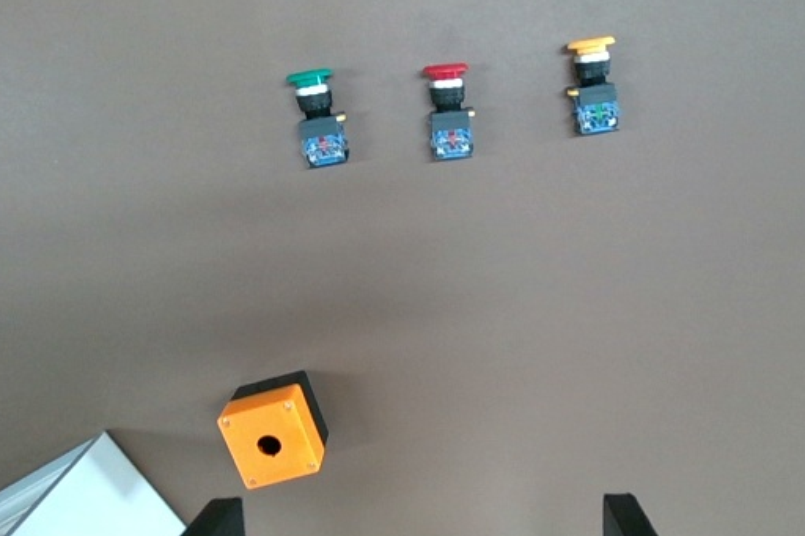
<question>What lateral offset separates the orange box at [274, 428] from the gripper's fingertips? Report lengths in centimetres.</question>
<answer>left by 16</answer>
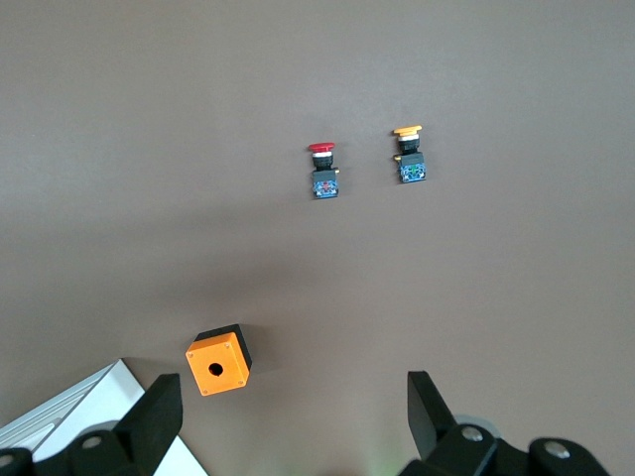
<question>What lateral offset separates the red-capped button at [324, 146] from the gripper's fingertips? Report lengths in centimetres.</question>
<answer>right by 2</answer>
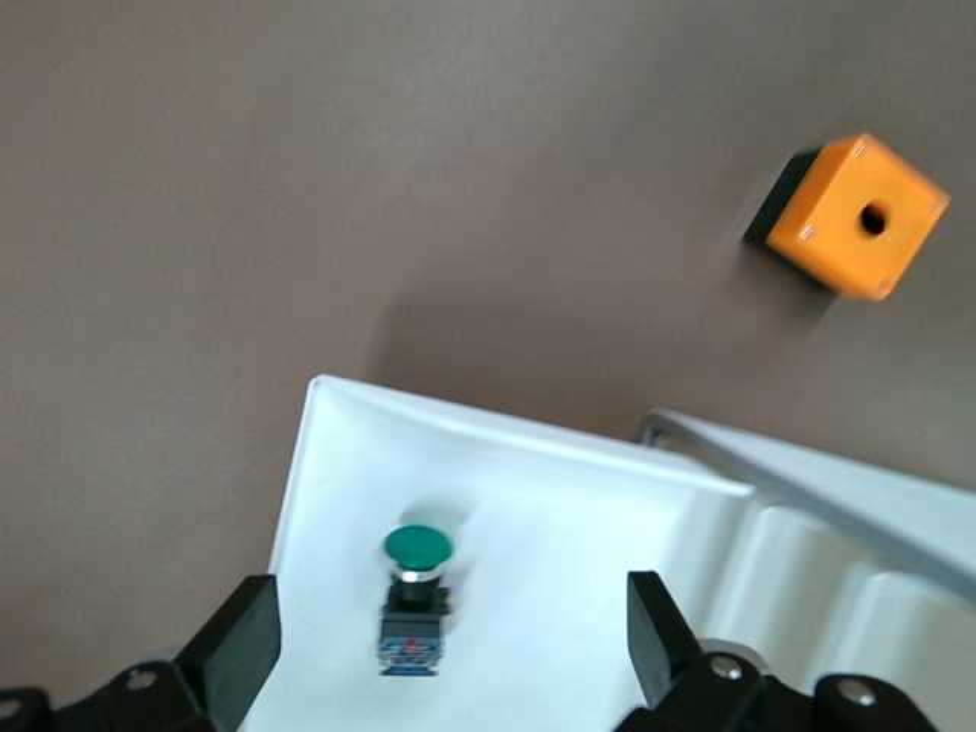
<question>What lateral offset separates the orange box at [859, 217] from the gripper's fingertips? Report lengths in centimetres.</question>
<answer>right by 24</answer>
